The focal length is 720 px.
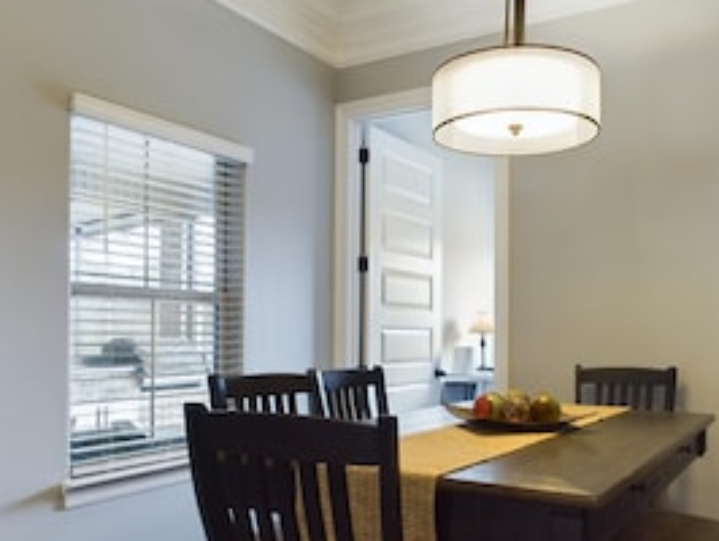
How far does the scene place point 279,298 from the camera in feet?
11.6

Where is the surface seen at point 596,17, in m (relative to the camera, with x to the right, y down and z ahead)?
(1.07, -1.11, 3.18)

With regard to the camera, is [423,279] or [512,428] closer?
[512,428]

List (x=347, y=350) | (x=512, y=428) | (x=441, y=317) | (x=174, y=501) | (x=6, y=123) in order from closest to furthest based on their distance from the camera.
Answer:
(x=512, y=428)
(x=6, y=123)
(x=174, y=501)
(x=347, y=350)
(x=441, y=317)

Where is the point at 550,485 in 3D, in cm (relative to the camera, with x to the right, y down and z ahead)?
(37, 41, 133)

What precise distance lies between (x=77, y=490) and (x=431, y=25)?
8.60 ft

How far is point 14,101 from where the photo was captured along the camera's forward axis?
2.54 m

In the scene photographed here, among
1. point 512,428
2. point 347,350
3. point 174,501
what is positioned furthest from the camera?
point 347,350

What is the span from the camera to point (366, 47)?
3.87 meters

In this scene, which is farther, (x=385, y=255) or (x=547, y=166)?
(x=385, y=255)

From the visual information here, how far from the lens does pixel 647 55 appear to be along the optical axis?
119 inches

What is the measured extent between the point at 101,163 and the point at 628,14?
2247 millimetres

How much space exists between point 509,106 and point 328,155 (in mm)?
2116

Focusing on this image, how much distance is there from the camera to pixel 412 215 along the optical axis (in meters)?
4.36

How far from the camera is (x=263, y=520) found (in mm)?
1258

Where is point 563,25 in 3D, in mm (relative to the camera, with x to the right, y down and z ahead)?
(946, -1103, 3266)

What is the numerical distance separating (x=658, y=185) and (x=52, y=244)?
7.69ft

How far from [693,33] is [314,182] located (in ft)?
6.23

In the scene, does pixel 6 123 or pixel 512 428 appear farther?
pixel 6 123

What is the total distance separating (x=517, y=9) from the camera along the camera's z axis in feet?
6.84

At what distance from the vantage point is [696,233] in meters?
2.83

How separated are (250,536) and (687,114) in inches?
98.1

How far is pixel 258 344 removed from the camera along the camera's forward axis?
3.39m
